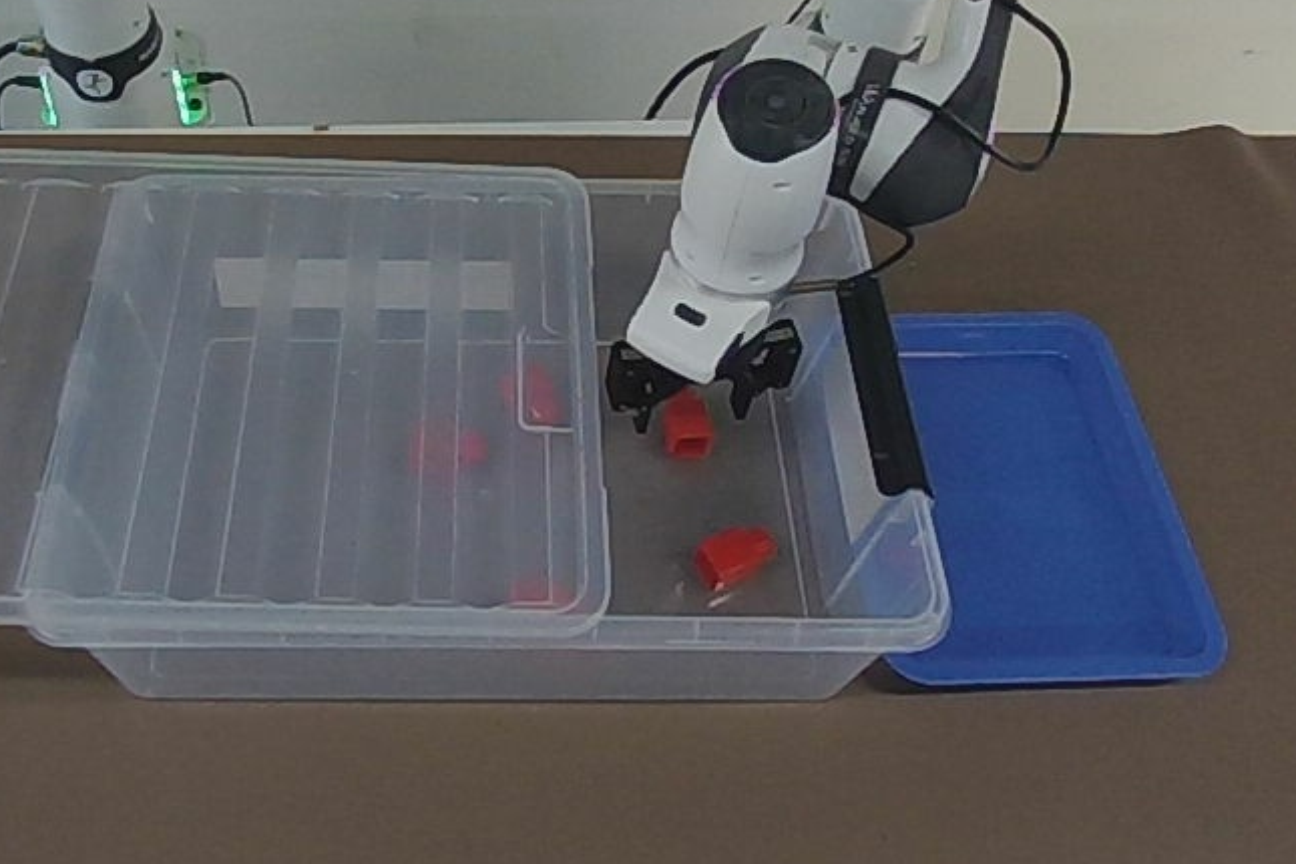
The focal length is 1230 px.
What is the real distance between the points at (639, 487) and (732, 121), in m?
0.38
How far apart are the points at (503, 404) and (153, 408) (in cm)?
23.8
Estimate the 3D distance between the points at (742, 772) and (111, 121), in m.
0.92
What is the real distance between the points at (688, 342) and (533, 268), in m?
0.16
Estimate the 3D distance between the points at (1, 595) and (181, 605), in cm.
11.2
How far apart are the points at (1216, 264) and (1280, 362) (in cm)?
11.4
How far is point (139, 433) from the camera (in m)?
0.82
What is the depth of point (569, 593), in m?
0.77
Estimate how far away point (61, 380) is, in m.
0.85
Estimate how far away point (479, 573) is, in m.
0.76
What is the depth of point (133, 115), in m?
1.33
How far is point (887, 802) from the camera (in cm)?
86.7
